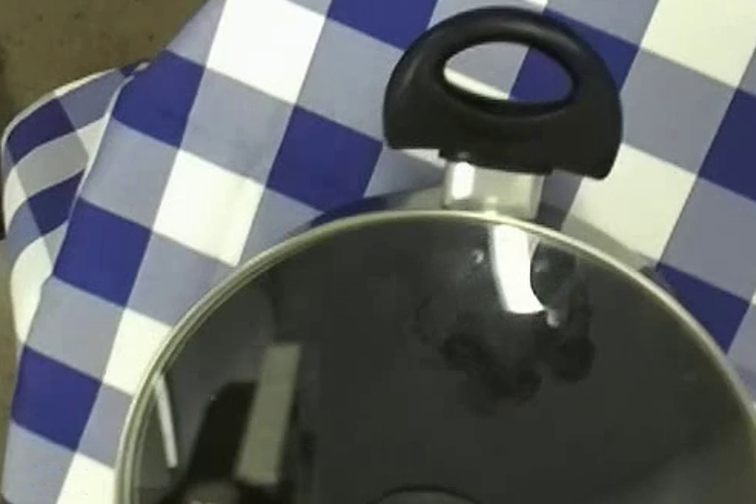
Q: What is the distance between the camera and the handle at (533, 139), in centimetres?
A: I'd estimate 38.6 centimetres.
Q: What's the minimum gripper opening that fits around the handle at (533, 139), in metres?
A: The handle at (533, 139): about 0.055 metres.
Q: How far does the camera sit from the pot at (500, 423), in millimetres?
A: Roughly 405 millimetres from the viewpoint.
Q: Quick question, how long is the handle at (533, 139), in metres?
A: It's 0.077 metres long.
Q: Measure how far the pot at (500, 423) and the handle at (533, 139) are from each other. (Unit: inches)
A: Around 4.0 inches.
